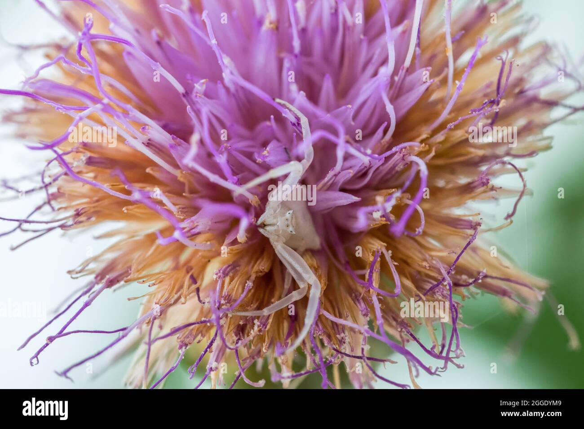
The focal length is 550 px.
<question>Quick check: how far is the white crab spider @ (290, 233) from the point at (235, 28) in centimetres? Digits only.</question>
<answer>1.7</answer>
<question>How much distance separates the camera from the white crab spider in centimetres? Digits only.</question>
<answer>4.3</answer>
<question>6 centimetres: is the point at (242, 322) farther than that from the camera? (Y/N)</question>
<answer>N</answer>
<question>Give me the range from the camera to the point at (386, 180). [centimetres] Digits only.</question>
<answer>4.6</answer>
